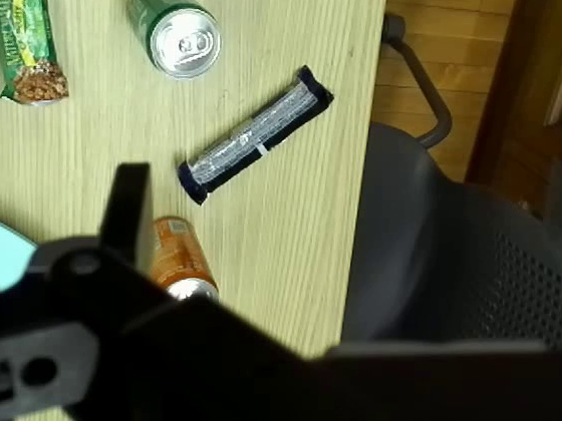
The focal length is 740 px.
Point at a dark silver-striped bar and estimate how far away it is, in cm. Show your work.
Position in the image: (257, 135)
Edges: (185, 191), (319, 84)
Span in the image = √((319 − 185)² + (191 − 84)²) = 171 px
Physical span ≈ 15.8 cm
Distance = focal length × physical span / span in the image = 740 × 15.8 / 171 = 68.4 cm
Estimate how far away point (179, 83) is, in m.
0.654
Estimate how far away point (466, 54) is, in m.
1.436
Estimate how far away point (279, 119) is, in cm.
67.7
